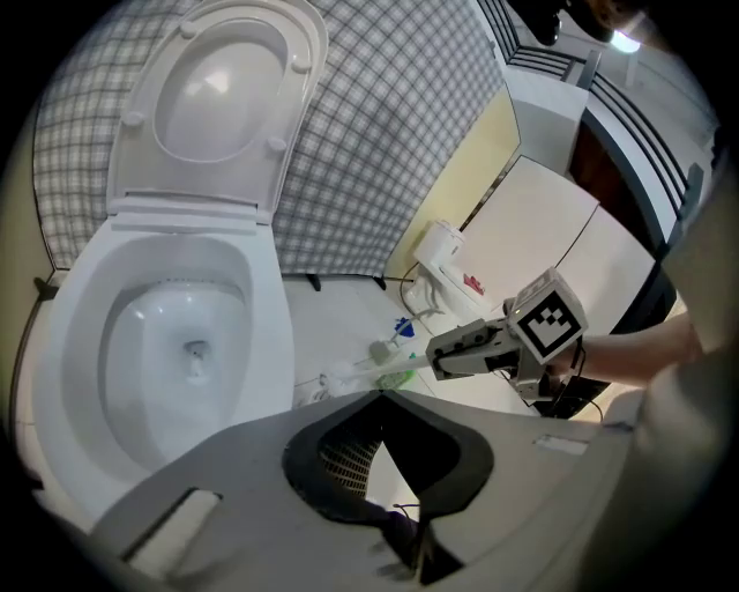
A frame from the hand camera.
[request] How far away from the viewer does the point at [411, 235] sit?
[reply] It's roughly 118.4 cm from the lens.
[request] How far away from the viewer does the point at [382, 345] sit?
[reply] It's roughly 75.6 cm from the lens.
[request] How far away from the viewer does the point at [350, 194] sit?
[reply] It's roughly 72.2 cm from the lens.
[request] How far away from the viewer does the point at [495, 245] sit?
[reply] It's roughly 140.7 cm from the lens.
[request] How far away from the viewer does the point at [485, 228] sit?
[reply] It's roughly 144.3 cm from the lens.
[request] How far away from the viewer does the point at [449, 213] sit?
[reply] It's roughly 122.7 cm from the lens.
